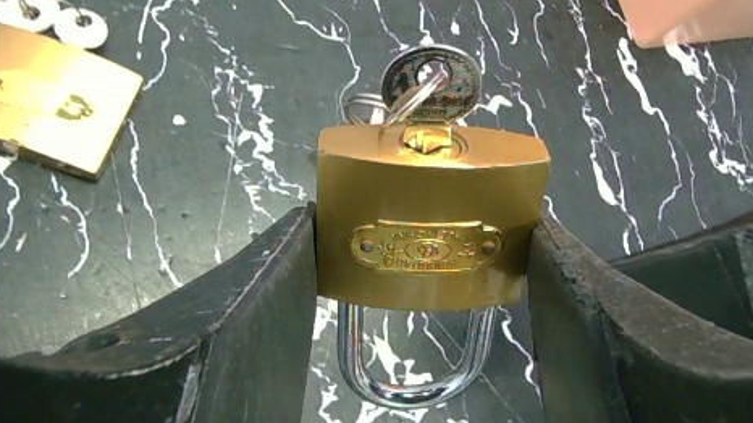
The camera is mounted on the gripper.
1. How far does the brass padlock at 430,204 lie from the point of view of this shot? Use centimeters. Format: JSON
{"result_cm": 12.7}
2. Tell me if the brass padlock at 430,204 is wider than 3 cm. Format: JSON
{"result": true}
